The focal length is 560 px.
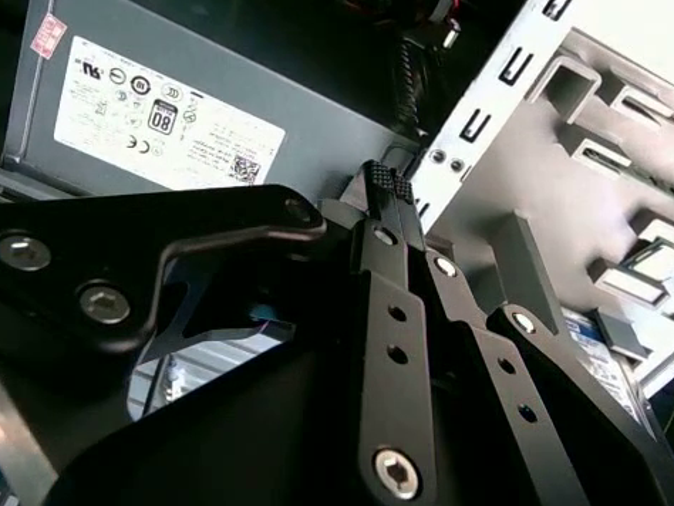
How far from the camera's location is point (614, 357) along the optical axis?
40.1cm

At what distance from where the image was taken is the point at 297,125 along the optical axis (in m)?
0.200

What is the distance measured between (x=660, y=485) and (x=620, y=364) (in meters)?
0.353

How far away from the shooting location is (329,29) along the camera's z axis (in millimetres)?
263

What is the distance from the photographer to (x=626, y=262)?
0.403m

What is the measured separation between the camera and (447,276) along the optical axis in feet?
0.414

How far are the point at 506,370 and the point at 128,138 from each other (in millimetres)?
165

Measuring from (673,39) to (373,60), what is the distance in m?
0.198

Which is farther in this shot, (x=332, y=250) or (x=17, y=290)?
(x=332, y=250)

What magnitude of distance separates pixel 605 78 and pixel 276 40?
21.9 centimetres

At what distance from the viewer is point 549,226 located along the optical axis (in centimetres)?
39.3

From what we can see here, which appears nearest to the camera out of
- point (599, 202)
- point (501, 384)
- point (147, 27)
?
point (501, 384)

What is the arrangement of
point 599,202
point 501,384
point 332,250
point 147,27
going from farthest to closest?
1. point 599,202
2. point 147,27
3. point 332,250
4. point 501,384

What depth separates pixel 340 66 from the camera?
22.8 cm

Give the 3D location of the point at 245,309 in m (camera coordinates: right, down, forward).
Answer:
(-0.018, 0.011, 0.115)

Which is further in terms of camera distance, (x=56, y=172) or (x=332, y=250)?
(x=56, y=172)

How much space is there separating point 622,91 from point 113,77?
268mm

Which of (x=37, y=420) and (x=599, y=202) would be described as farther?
(x=599, y=202)

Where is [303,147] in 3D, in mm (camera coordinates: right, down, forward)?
(-12, -39, 204)

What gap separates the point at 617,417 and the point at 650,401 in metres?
1.779

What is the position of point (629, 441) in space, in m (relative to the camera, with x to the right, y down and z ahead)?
(0.048, 0.031, 0.091)

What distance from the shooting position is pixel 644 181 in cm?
35.4

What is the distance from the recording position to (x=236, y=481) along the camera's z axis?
0.064 metres
